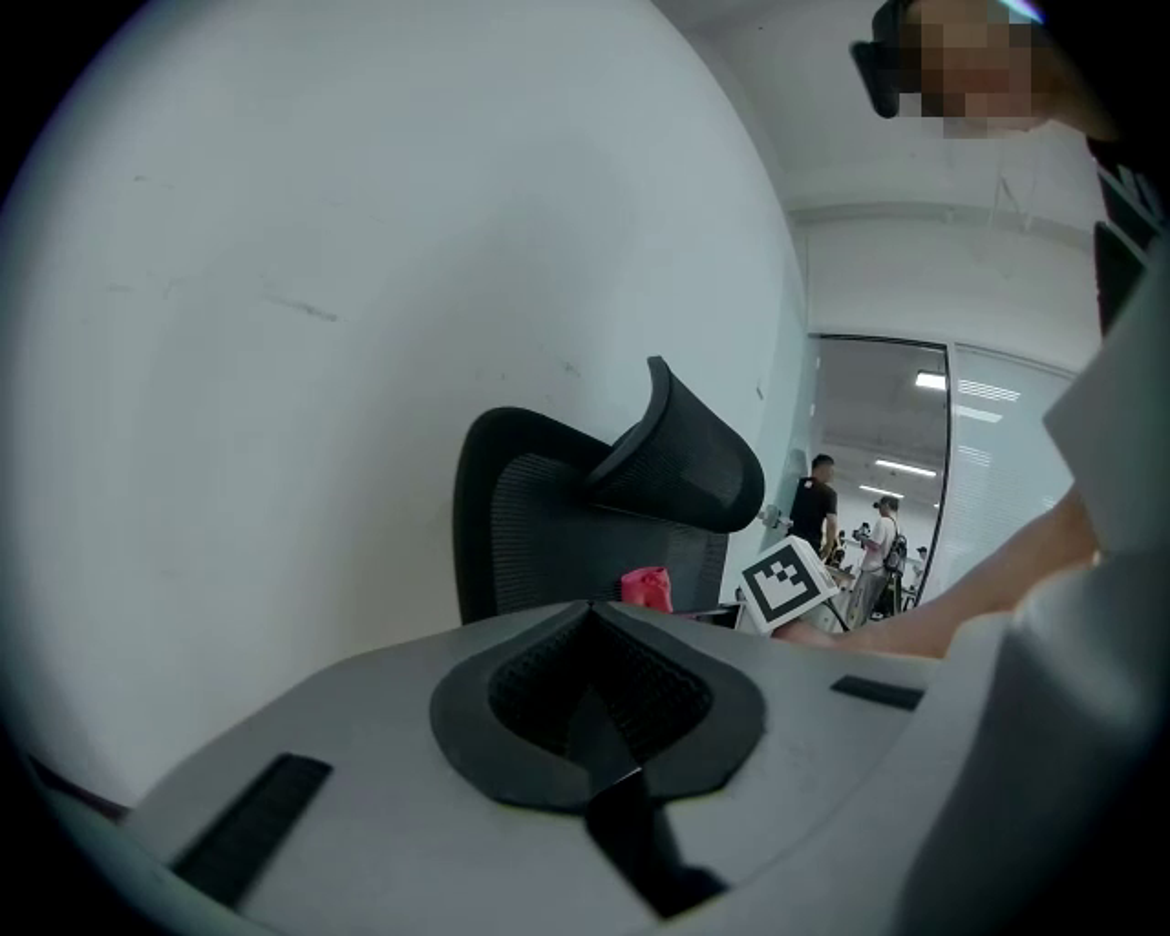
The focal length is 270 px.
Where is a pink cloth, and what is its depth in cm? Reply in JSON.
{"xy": [644, 587], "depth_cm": 30.6}
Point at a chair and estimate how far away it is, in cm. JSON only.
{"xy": [551, 532], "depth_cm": 26.3}
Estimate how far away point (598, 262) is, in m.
0.345
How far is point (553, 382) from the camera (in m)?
0.333
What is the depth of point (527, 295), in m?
0.289
